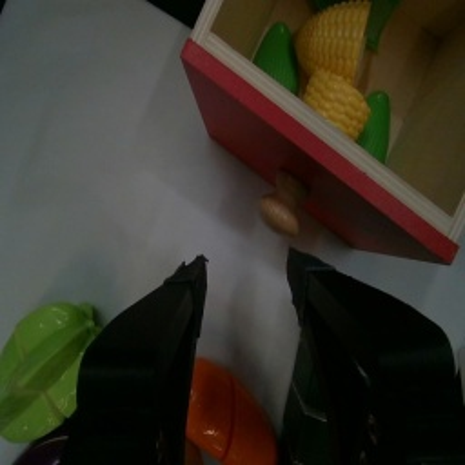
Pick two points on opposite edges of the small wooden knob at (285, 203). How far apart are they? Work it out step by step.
Physical size ≈ 1.7 cm
Endpoints: (262, 199), (298, 206)
Size in pixels = sqrt((298 - 262)^2 + (206 - 199)^2) = 37 px
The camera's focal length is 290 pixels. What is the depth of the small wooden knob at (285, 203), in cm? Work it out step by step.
Depth = focal length * physical size / size in pixels = 290 * 1.7 / 37 = 13.3 cm
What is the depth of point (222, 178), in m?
0.176
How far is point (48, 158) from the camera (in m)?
0.178
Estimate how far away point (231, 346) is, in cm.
17.1
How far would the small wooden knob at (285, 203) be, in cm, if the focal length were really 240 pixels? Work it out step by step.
Depth = focal length * physical size / size in pixels = 240 * 1.7 / 37 = 11.0 cm
